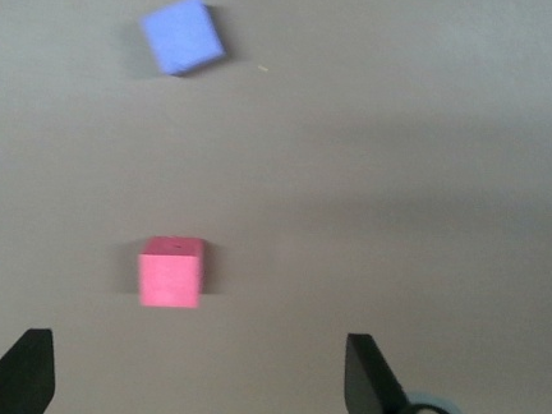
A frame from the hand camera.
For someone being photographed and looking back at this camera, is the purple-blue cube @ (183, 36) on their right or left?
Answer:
right
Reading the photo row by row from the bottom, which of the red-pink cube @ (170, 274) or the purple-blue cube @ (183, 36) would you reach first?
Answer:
the red-pink cube
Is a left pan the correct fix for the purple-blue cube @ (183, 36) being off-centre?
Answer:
yes
